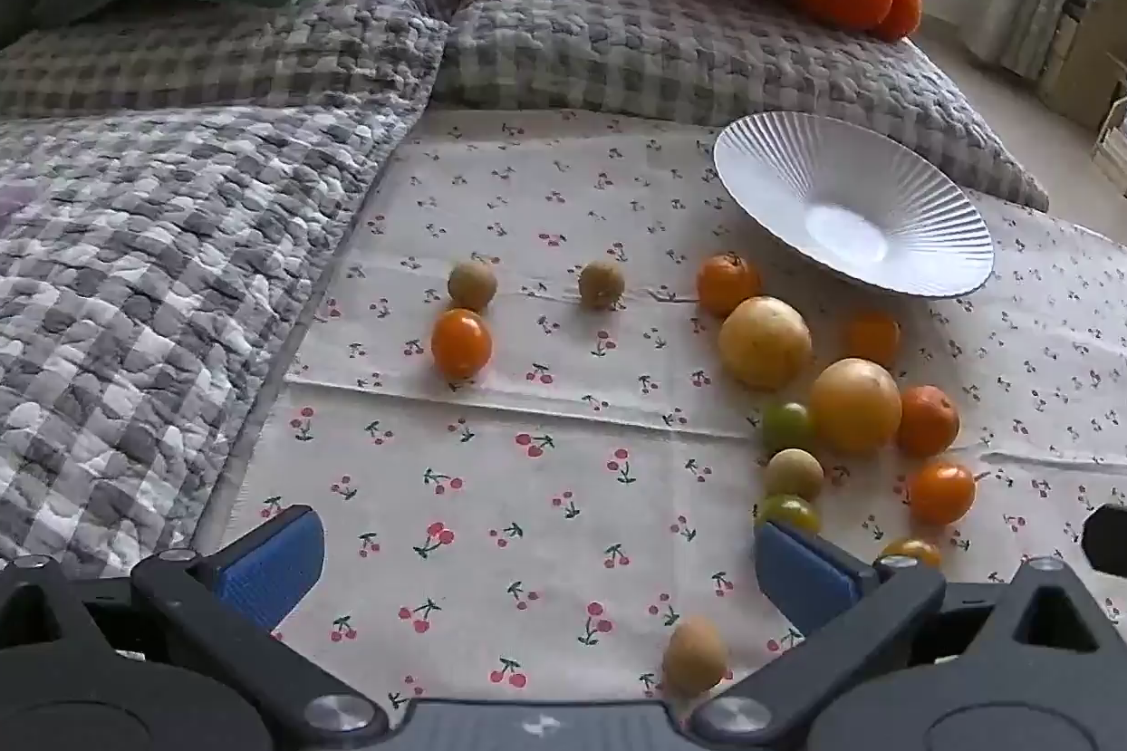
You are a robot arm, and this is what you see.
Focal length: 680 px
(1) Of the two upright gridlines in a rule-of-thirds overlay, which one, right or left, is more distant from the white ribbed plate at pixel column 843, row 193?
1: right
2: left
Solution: 2
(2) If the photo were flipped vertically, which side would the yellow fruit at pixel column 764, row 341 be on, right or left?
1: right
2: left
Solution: 1
